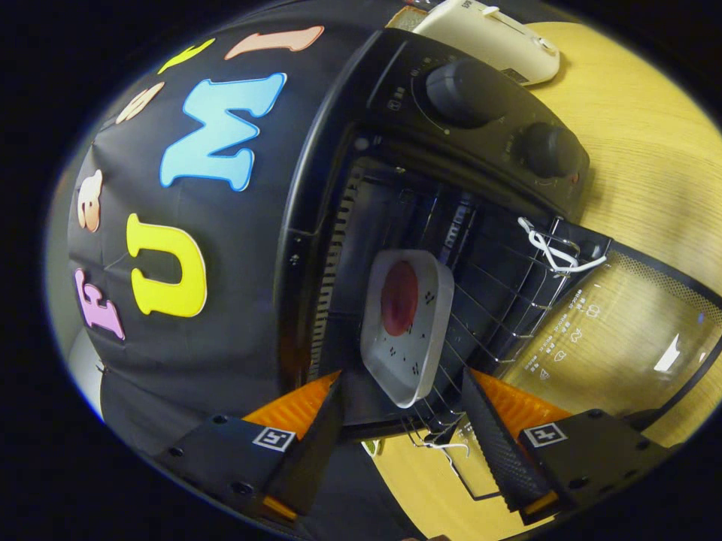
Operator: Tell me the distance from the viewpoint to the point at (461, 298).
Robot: 197 millimetres
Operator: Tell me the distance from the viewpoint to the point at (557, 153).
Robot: 75 millimetres
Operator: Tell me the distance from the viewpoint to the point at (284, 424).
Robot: 76 millimetres
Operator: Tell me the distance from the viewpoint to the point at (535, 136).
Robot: 77 millimetres
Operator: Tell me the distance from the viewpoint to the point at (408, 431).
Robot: 186 millimetres
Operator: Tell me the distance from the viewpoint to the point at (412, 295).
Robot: 195 millimetres
